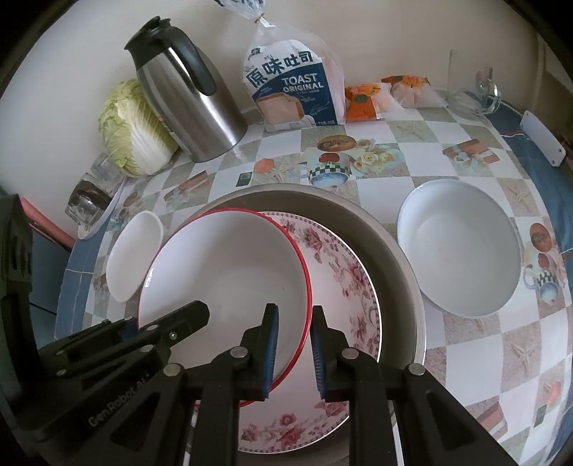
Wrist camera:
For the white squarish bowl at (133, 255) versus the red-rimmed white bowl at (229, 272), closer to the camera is the red-rimmed white bowl.
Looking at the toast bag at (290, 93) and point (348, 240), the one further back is the toast bag at (290, 93).
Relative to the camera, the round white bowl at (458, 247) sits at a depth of 15cm.
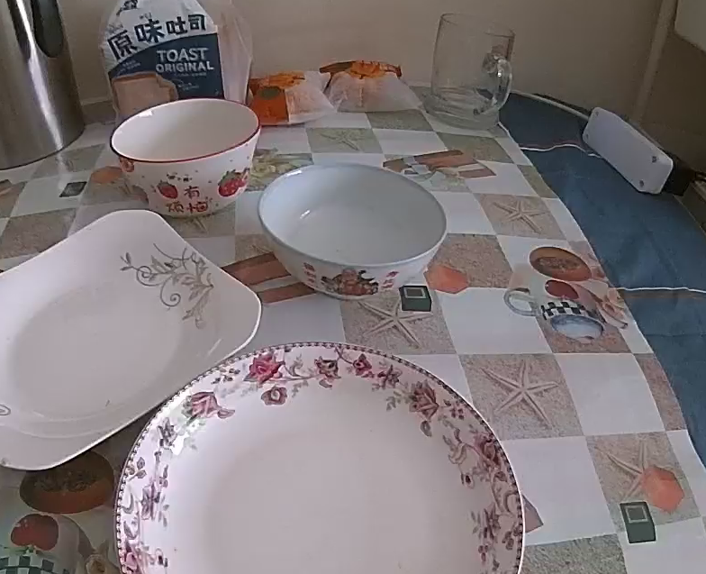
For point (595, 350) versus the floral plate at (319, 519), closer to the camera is the floral plate at (319, 519).
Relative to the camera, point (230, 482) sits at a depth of 25cm.
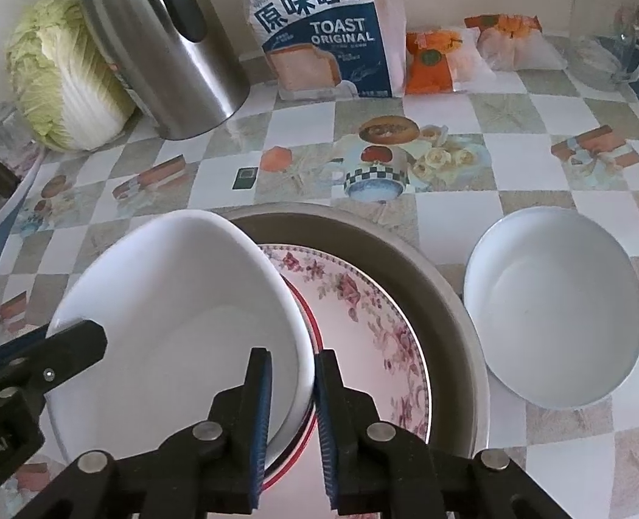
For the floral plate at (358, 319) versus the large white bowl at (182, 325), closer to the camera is the large white bowl.
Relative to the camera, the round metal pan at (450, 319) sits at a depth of 17cm.
